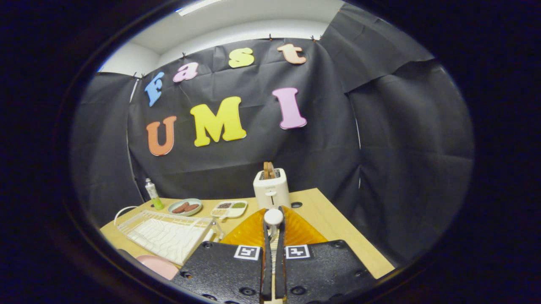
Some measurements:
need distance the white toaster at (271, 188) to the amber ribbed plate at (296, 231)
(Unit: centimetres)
35.2 centimetres
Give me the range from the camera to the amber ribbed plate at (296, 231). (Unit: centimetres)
9.4 centimetres
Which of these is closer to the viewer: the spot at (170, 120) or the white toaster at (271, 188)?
The white toaster at (271, 188)
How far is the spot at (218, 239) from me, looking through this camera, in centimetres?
31.9 centimetres
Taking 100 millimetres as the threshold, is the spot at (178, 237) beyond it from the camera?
Yes
